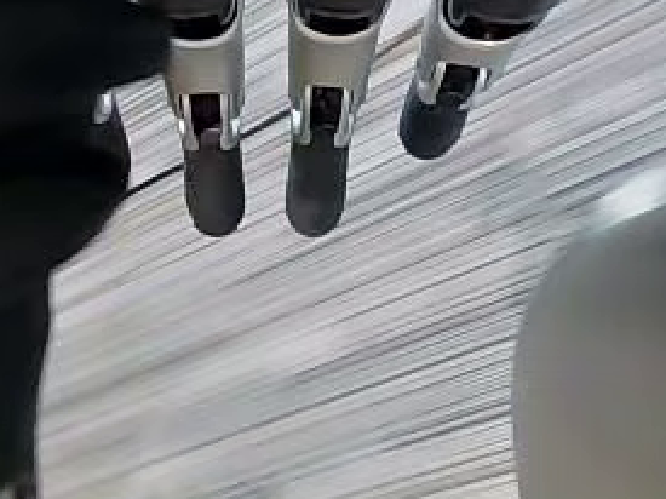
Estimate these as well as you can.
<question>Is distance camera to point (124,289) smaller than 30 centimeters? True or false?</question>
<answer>false</answer>
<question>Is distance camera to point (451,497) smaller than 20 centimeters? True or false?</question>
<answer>false</answer>
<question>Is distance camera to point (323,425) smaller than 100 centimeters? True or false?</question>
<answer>true</answer>
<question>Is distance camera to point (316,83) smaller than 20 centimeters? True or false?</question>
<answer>true</answer>
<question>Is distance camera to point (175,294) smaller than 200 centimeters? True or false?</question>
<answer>true</answer>
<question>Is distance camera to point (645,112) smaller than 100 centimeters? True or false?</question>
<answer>true</answer>
